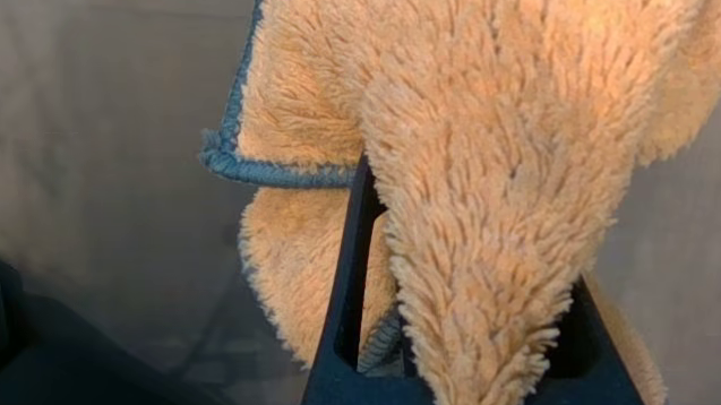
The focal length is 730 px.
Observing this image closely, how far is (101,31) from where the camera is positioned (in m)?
0.451

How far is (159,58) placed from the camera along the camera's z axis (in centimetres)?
45.7

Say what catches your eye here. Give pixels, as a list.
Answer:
- orange cloth [516, 15]

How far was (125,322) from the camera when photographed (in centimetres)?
55.2

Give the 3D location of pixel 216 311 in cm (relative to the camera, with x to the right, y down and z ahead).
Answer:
(-10.7, 8.0, 54.1)

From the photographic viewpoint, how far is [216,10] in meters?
0.440

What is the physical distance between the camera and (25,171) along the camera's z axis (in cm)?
50.0

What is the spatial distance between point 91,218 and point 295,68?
0.432 metres

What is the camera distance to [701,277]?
487mm

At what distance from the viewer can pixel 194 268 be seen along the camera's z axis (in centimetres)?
52.7

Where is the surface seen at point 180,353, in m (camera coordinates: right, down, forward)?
(-0.138, 0.115, 0.561)

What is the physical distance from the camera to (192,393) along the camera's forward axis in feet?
1.894

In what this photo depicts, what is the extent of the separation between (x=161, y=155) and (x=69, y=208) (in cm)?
8.2

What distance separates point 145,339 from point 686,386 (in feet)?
1.342
